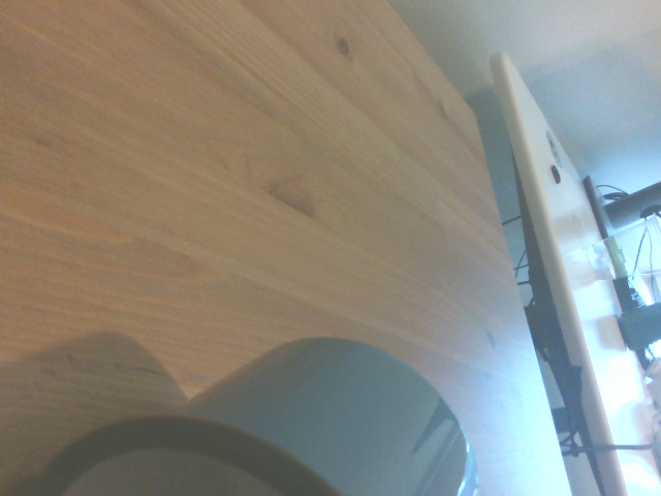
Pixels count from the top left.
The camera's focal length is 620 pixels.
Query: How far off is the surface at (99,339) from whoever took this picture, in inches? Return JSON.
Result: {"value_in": 7.0}
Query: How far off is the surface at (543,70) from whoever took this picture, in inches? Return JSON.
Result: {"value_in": 43.0}
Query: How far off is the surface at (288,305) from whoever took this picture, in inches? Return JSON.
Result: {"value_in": 10.3}
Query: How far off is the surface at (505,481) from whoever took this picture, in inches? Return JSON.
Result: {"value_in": 16.2}
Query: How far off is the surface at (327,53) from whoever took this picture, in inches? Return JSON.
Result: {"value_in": 15.3}
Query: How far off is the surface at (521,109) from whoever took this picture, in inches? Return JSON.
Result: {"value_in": 35.7}
